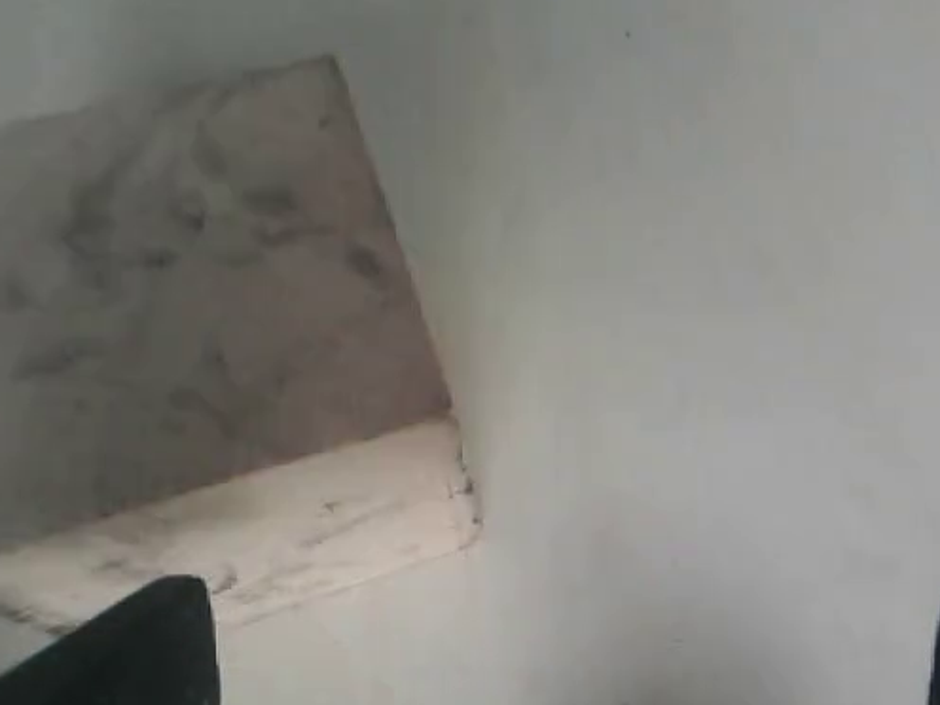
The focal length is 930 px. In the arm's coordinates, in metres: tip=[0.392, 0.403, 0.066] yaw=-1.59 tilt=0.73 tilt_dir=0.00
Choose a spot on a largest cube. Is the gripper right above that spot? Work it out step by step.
Largest cube: pixel (179, 330)
Spot straight below the gripper: (569, 683)
Gap right in the image ≈ -0.060 m
Gap up in the image ≈ 0.047 m
Image right, in the arm's axes = (cos(yaw), sin(yaw)) = (cos(-1.59), sin(-1.59)) = (-0.019, -1.000)
Image up, in the arm's axes = (-sin(yaw), cos(yaw)) = (1.000, -0.019)
Move = gap right · image right + gap up · image up = -0.060 · (-0.019, -1.000) + 0.047 · (1.000, -0.019) = (0.048, 0.059) m
Target = tip + move = (0.392, 0.403) + (0.048, 0.059) = (0.440, 0.462) m
Length of the move = √(0.048² + 0.059²) = 0.076 m
Lined up (within 0.02 m)? 0.076 ≥ 0.02, so no
